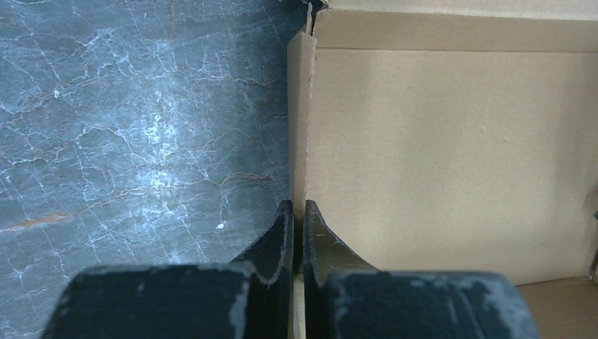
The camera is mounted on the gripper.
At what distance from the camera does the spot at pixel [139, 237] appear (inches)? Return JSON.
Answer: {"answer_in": 6.8}
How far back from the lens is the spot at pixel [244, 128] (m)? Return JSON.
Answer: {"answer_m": 0.173}
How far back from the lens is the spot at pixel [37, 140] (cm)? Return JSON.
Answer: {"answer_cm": 15.1}
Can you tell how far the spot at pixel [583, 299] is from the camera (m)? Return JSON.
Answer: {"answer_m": 0.231}
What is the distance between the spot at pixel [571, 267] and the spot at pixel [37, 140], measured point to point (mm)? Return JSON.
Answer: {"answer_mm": 383}
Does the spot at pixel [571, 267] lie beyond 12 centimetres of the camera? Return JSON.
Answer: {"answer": true}
